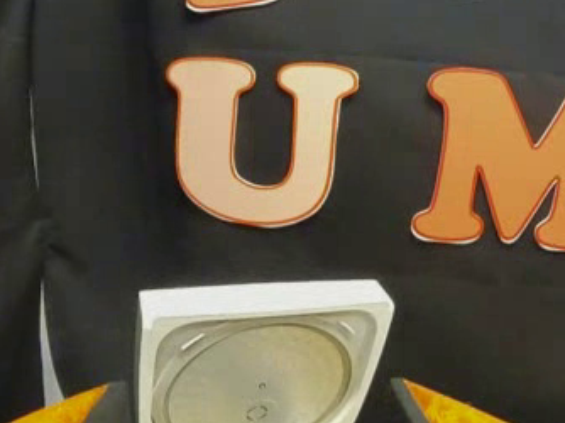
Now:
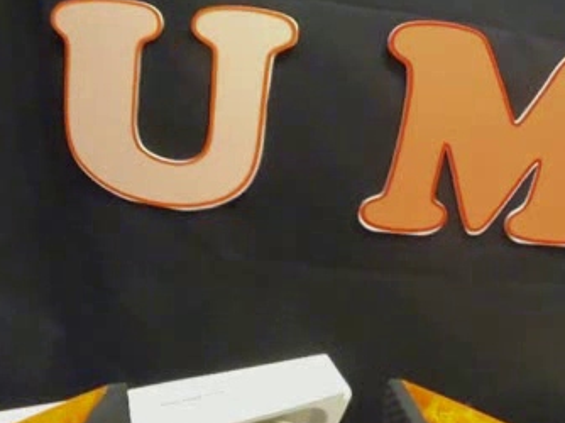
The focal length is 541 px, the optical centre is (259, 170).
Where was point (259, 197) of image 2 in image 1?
[330, 214]
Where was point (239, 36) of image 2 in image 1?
[313, 86]
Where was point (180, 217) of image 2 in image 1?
[266, 232]
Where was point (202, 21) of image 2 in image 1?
[284, 74]
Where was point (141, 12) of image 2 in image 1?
[237, 69]
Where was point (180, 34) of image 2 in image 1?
[267, 85]
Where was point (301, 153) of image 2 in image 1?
[363, 177]
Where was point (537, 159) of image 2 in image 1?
[556, 177]
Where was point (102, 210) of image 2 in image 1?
[200, 229]
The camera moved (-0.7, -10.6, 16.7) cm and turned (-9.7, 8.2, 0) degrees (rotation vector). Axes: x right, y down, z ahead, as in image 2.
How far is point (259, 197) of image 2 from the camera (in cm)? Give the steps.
Match in image 1: (330, 214)
Lens distortion: too large to triangulate
Depth ~ 66.8 cm
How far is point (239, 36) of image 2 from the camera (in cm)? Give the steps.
Match in image 1: (313, 86)
Lens distortion: too large to triangulate
Depth ~ 61.3 cm
